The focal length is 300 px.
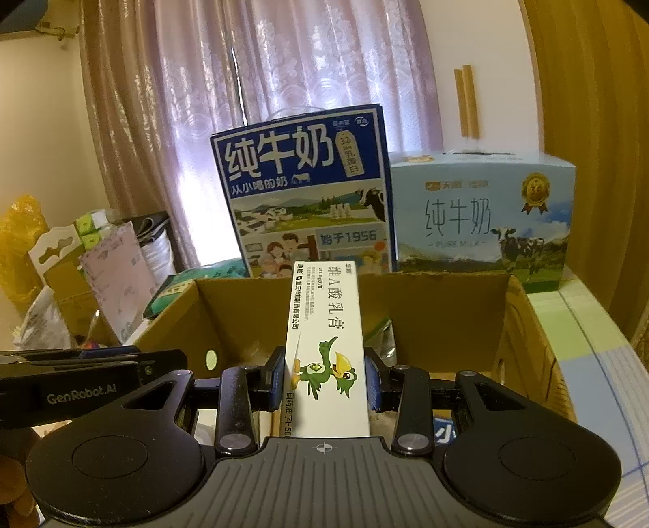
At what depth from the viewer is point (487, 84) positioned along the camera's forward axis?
547 mm

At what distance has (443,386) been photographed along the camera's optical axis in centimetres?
8.6

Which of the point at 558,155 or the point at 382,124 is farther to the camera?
the point at 558,155

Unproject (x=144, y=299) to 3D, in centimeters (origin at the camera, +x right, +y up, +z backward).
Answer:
(-79.0, -9.0, -116.7)

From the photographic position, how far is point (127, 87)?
3.637 ft

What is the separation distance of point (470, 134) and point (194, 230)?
1310 mm

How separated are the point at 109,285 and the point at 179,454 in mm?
1181

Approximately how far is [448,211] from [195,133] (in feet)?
4.274

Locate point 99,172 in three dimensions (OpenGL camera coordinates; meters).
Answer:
(-1.360, 0.646, -1.389)

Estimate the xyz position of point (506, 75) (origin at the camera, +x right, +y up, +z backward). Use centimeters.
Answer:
(38.3, 42.6, -43.9)

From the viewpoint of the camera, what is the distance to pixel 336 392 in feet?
0.377

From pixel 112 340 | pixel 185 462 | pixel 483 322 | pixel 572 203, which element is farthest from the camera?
pixel 112 340

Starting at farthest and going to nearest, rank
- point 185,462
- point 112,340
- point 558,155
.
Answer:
point 112,340
point 558,155
point 185,462

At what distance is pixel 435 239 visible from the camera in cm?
38.0

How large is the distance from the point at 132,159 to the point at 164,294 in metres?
1.353

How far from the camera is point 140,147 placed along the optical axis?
1.291 metres

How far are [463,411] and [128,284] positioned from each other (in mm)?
1298

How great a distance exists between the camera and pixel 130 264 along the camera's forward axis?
1.092 meters

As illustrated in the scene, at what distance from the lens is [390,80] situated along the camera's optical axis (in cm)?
102.7

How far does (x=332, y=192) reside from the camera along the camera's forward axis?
0.374 meters

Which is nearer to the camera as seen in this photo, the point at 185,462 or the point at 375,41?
the point at 185,462

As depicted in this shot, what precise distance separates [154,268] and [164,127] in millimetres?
694

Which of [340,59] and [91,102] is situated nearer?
[340,59]
